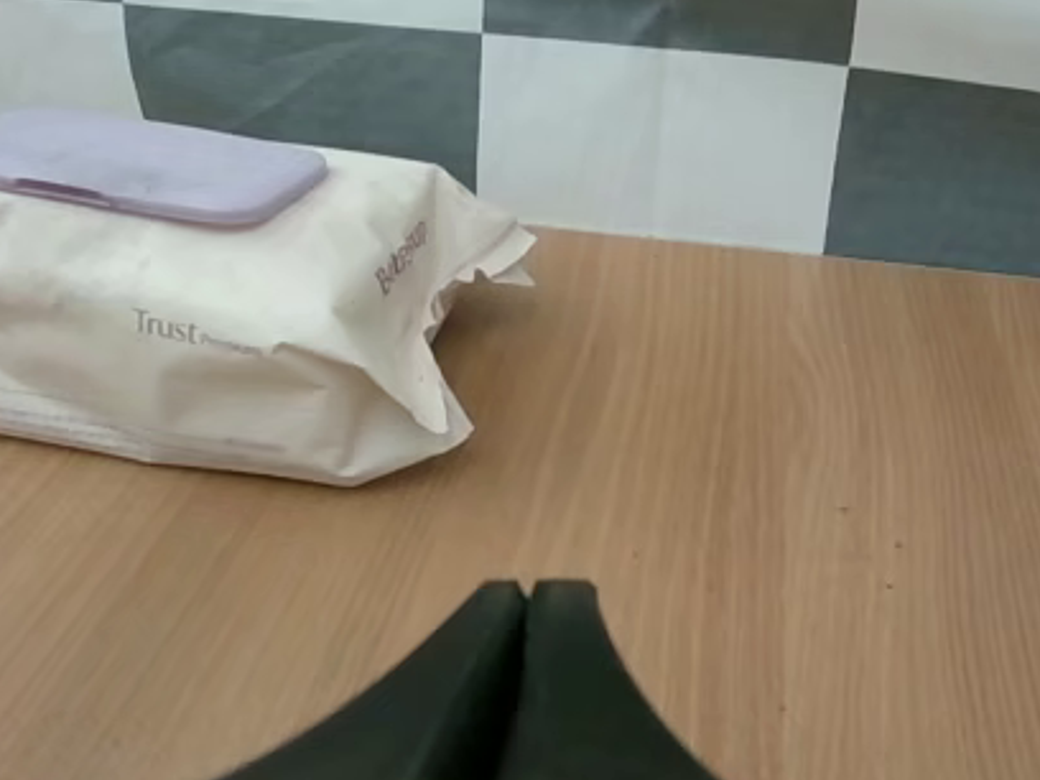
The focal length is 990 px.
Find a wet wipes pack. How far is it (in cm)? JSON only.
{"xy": [200, 307], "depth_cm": 26.7}
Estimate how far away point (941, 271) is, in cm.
43.3
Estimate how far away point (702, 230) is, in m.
0.440
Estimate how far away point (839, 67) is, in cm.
39.9
